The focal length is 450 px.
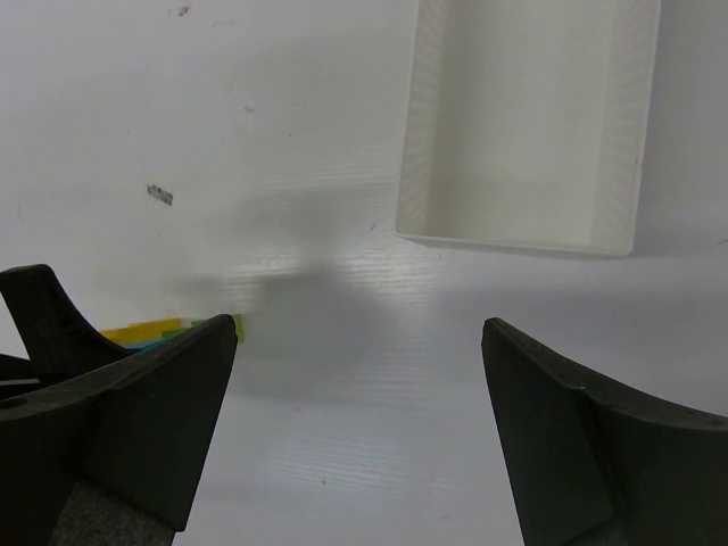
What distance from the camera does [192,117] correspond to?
398mm

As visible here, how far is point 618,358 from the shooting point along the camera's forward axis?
0.303m

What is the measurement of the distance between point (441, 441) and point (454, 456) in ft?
0.046

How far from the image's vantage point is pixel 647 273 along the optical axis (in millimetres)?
298

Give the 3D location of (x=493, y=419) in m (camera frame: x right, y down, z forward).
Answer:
(0.087, 0.110, 0.326)

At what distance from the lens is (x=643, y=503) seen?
0.062 meters

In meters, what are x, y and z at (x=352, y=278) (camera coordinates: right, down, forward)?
(-0.018, 0.007, 0.356)

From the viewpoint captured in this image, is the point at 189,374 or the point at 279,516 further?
the point at 279,516

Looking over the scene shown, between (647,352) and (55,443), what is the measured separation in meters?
0.330

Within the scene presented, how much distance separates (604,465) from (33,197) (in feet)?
1.800

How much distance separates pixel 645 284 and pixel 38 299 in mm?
346

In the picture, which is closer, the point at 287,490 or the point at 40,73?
the point at 287,490

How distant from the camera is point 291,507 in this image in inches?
14.56

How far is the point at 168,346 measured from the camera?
0.362ft

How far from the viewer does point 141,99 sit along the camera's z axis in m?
0.413

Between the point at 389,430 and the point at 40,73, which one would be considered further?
the point at 40,73

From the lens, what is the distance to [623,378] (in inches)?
11.91
